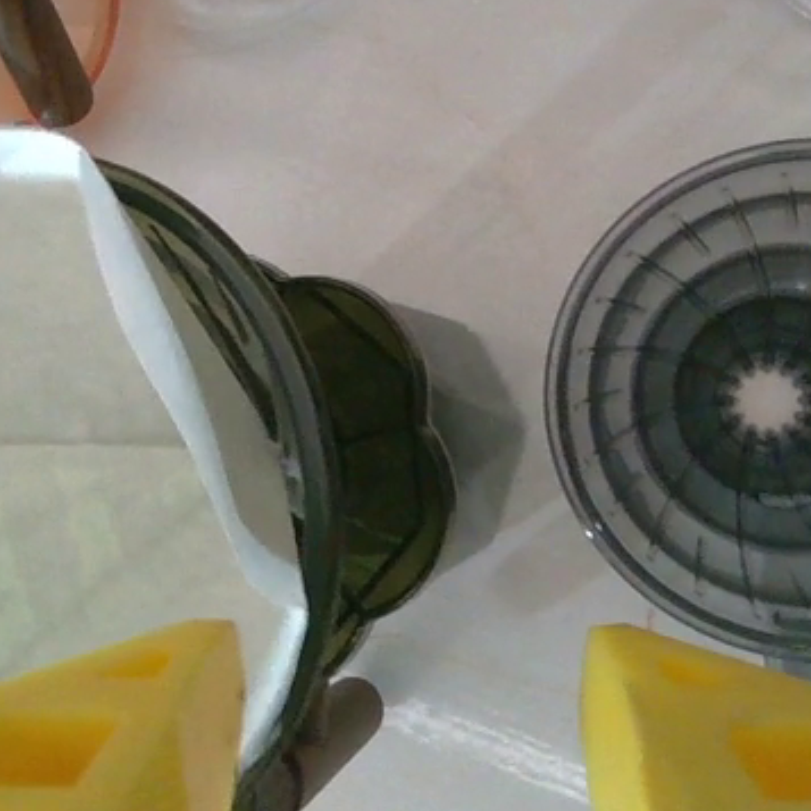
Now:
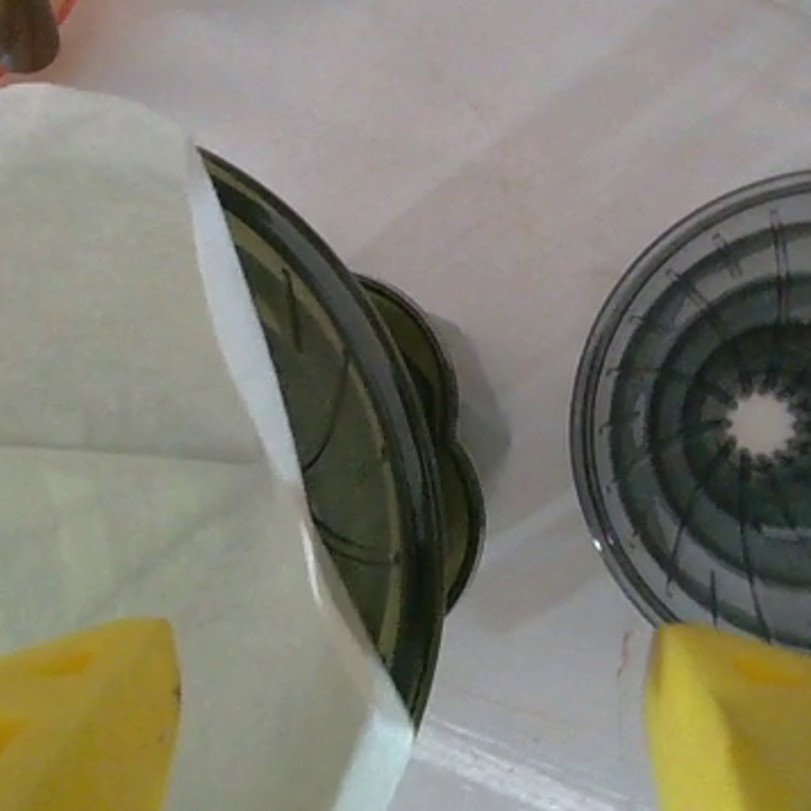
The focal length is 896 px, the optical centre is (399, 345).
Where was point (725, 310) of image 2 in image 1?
[702, 288]
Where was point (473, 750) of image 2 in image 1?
[509, 732]
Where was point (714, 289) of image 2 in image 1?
[685, 269]
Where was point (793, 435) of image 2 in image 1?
[800, 408]
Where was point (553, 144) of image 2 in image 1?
[547, 147]
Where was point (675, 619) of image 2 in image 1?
[655, 581]
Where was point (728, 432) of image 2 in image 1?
[733, 409]
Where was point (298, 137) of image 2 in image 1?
[312, 162]
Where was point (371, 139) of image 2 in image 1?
[378, 158]
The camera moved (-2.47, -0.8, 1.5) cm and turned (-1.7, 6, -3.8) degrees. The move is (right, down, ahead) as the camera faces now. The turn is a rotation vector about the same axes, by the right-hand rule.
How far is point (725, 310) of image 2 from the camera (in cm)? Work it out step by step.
Same point in image 1: (702, 288)
Lens distortion: small
With the camera's turn undone = (702, 288) rotated by (1.7, -6, 3.8) degrees = (605, 280)
Shift in x = 605 - 725 = -120 px
Pixels from centre = 605 - 399 = 206 px
Depth = (focal length · move right - pixels from centre · move ahead) / shift = (896 · (-2.47) - 206 · 1.5) / (-120) = (-2213.12 - 309) / (-120) = -2522.12 / (-120) = 21.0 cm
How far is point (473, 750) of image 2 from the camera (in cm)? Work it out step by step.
Same point in image 1: (509, 732)
Lens distortion: small
With the camera's turn undone = (509, 732) rotated by (1.7, -6, 3.8) degrees = (389, 702)
Shift in x = 389 - 473 = -84 px
Pixels from centre = 389 - 399 = -10 px
Depth = (focal length · move right - pixels from centre · move ahead) / shift = (896 · (-2.47) - (-10) · 1.5) / (-84) = (-2213.12 - (-15)) / (-84) = -2198.12 / (-84) = 26.2 cm
